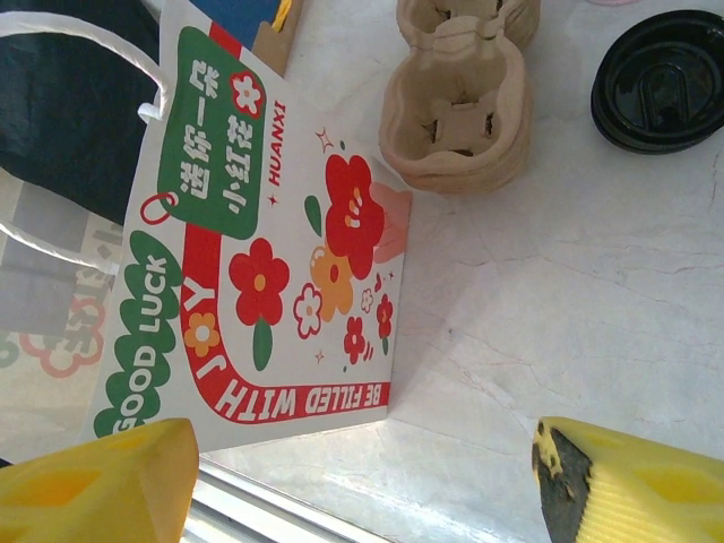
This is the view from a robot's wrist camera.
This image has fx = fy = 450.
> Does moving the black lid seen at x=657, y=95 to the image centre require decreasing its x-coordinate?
yes
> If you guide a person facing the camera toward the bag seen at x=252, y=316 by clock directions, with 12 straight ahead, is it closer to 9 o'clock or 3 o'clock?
3 o'clock
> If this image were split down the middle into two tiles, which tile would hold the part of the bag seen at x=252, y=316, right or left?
left
